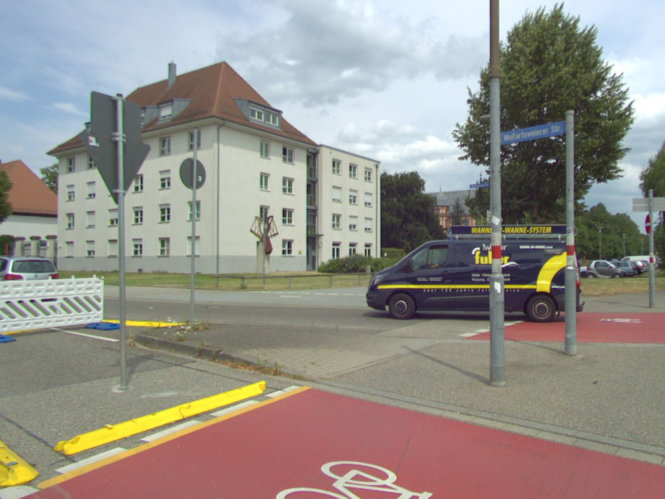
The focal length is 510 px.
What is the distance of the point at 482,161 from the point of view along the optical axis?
2172 cm

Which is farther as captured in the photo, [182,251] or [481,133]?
[182,251]

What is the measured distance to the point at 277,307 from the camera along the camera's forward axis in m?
16.7

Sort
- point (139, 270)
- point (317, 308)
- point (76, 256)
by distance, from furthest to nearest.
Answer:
point (76, 256) > point (139, 270) > point (317, 308)

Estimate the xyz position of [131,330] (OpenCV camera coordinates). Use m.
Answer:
(-4.22, 1.65, 11.21)

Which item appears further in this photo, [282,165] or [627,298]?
[282,165]

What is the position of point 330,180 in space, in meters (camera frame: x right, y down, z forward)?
(-0.12, -6.65, 50.44)

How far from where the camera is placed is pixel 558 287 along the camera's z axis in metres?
11.2

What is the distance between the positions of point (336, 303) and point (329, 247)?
108 ft

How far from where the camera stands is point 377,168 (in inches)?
2254

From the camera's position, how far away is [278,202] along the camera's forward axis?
4467cm

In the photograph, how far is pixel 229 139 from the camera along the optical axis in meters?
40.4

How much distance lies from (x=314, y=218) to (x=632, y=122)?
3373 cm

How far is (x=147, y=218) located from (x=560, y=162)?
34297mm

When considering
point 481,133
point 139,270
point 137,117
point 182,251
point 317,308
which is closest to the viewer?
point 137,117

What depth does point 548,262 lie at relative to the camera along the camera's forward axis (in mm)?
11378

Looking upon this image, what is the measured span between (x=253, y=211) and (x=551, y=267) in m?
33.2

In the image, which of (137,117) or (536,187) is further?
(536,187)

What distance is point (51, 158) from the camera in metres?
53.6

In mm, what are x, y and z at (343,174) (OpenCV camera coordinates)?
(1169, -7500, 52135)

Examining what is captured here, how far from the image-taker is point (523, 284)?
1138 cm

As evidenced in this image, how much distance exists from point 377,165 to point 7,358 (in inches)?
2023

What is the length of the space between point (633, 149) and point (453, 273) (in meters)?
13.1
